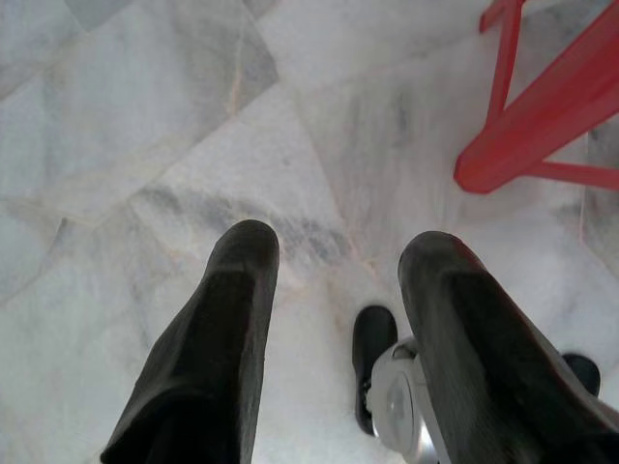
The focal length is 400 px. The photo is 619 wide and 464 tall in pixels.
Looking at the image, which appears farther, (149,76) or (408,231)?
(149,76)

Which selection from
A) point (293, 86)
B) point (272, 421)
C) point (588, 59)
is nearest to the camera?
point (588, 59)

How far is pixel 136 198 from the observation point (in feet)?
2.38

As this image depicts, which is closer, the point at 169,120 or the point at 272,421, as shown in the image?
the point at 272,421

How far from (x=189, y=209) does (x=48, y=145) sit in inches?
12.69

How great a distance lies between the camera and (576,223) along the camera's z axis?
65.5 cm

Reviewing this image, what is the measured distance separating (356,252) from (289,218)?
0.13 m

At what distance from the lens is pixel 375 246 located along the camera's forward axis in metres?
0.67

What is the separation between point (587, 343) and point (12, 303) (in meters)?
1.01

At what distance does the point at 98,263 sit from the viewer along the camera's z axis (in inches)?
28.24

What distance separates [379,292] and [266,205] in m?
0.25

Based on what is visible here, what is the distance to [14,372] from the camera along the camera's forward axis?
708 millimetres

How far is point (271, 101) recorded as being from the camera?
0.72 m

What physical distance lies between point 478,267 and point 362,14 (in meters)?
0.78

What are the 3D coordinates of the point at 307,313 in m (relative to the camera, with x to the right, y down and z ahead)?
(-0.009, 0.136, 0.667)

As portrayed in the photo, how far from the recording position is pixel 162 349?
0.210ft

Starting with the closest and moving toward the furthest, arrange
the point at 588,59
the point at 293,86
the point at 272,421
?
the point at 588,59, the point at 272,421, the point at 293,86

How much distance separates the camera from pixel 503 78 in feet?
1.86

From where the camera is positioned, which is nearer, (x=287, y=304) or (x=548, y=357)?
(x=548, y=357)

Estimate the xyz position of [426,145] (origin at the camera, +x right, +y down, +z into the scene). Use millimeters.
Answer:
(200, -155, 689)

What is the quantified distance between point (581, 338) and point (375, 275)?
34.6 centimetres

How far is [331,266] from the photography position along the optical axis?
0.67 m

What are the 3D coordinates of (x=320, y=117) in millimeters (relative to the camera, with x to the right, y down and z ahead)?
(15, -210, 712)
